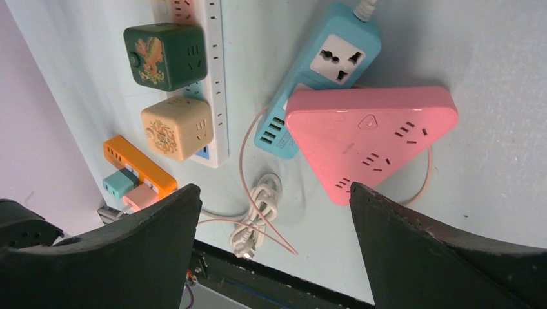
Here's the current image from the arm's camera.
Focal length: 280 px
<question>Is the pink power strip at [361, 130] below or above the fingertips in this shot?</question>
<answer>above</answer>
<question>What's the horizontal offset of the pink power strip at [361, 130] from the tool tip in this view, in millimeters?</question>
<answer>right by 72 mm</answer>
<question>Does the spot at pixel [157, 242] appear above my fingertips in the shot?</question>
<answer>no</answer>
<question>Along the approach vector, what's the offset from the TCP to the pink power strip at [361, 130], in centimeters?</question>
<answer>8.2 cm</answer>
